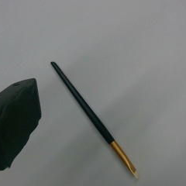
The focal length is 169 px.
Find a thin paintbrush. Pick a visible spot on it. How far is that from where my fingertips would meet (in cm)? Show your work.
Where the fingertips would meet: pixel (112, 85), depth ≈ 10.8 cm
Thin paintbrush: pixel (93, 118), depth ≈ 17.6 cm
Forward = object depth - fingertip depth = 17.6 - 10.8 = 6.8 cm
Right of the fingertips ≈ -1.7 cm
Down from the fingertips ≈ 3.1 cm
Straight-line distance = sqrt(forward^2 + right^2 + down^2) = sqrt(6.8^2 + (-1.7)^2 + 3.1^2) = 7.7 cm
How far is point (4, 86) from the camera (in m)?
0.18
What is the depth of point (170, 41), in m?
0.21
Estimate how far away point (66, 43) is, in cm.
20.1
